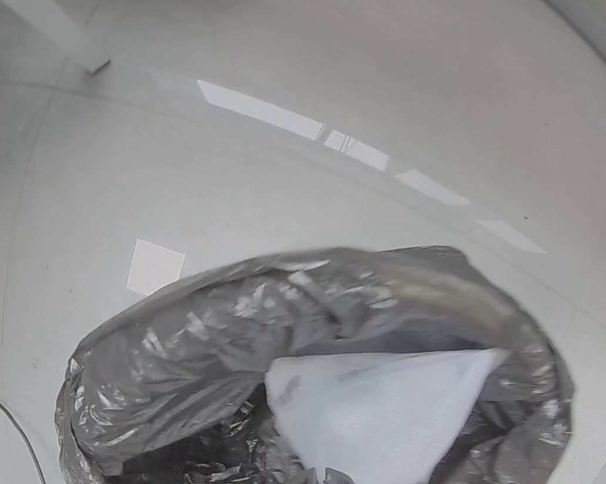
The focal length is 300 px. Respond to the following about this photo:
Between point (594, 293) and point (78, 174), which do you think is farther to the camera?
point (594, 293)

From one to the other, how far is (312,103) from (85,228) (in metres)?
0.286

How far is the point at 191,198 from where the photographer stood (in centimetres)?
32.2

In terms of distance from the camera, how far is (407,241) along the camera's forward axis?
0.349 m

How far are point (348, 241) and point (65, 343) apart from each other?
1.198ft

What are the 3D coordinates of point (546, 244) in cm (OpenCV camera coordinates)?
(35.1, -1.4, 37.4)

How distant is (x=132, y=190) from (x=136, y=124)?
0.073 m

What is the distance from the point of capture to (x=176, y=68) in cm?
31.8

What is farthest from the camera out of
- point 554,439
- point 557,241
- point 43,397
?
point 557,241

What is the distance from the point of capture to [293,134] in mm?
333

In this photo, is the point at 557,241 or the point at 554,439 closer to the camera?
the point at 554,439

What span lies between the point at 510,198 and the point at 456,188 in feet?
0.294

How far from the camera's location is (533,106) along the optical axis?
0.367 m

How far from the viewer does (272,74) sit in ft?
1.081

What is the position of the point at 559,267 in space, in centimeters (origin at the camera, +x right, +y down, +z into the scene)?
(38.9, 1.8, 37.8)

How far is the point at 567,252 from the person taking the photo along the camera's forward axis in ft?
1.245

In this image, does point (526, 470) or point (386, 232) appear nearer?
point (526, 470)

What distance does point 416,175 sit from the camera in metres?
0.349

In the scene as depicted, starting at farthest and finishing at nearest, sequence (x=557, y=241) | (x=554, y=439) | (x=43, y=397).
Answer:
1. (x=557, y=241)
2. (x=43, y=397)
3. (x=554, y=439)

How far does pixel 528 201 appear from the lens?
0.368 m

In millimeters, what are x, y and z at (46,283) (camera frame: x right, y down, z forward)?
(-307, 33, 301)

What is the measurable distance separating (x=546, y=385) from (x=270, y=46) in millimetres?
387

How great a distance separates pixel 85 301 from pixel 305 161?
0.971 ft
